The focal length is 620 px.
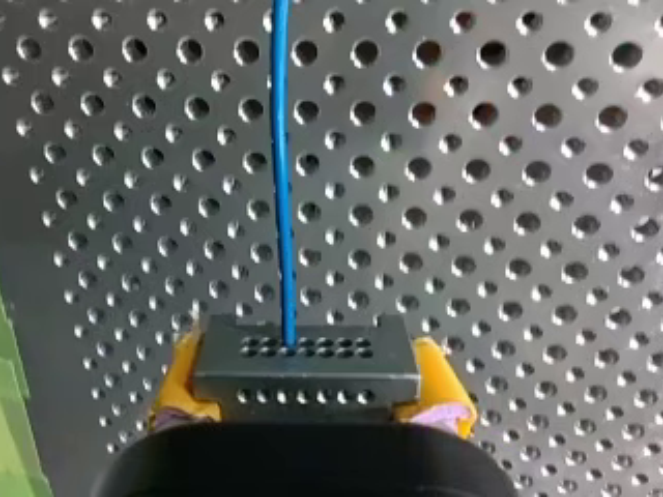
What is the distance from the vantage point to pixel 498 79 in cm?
20.8

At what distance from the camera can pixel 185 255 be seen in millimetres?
259

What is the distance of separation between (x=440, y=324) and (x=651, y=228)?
85mm

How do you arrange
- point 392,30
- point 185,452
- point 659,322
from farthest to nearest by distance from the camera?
point 659,322 → point 392,30 → point 185,452

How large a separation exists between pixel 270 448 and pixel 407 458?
17 millimetres

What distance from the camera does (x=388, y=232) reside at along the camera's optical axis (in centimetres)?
24.6

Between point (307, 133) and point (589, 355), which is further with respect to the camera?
point (589, 355)

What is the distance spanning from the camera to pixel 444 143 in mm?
224

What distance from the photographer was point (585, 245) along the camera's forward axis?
23.5 cm

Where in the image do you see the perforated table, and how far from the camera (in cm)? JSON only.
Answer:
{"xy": [531, 208], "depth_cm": 23.0}

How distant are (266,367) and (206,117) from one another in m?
0.140

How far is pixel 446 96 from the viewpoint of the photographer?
21.3 centimetres

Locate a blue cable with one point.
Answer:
(282, 177)

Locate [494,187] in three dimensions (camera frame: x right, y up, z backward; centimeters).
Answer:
(5.8, 2.2, -22.7)

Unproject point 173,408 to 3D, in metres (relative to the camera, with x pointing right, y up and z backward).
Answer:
(-0.028, -0.029, -0.110)

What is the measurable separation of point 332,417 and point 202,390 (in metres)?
0.024

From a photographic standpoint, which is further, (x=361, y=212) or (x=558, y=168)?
(x=361, y=212)

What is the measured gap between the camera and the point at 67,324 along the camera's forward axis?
288 mm

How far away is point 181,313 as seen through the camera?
0.905 ft

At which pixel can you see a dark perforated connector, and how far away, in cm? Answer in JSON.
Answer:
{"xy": [303, 346], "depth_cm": 11.7}
